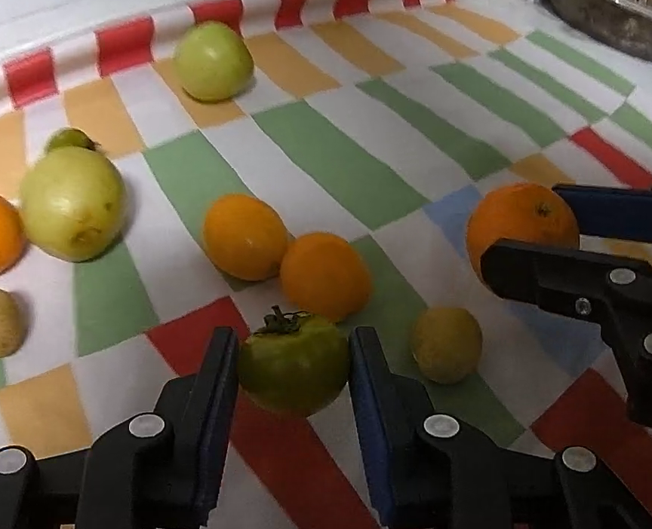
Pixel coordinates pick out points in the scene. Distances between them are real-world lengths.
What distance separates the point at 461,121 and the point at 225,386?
0.24m

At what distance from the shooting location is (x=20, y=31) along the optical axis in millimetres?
249

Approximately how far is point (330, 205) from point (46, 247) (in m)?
0.13

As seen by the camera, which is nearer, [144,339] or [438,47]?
[144,339]

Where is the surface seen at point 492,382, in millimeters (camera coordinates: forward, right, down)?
(166, 64, 46)

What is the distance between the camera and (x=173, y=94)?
0.28 metres

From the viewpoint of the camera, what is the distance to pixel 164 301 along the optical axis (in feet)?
0.59

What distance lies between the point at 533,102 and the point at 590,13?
24.3 centimetres

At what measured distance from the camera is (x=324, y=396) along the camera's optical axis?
0.11 meters

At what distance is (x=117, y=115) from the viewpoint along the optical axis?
0.26 m

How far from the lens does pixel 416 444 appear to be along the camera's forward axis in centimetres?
7.8

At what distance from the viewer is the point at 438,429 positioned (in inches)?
3.04

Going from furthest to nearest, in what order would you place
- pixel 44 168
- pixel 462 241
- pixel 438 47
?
pixel 438 47 → pixel 462 241 → pixel 44 168

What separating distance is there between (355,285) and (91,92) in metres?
0.25

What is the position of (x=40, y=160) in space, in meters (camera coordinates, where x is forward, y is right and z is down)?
(0.168, -0.122, -0.043)

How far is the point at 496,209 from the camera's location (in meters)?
0.15
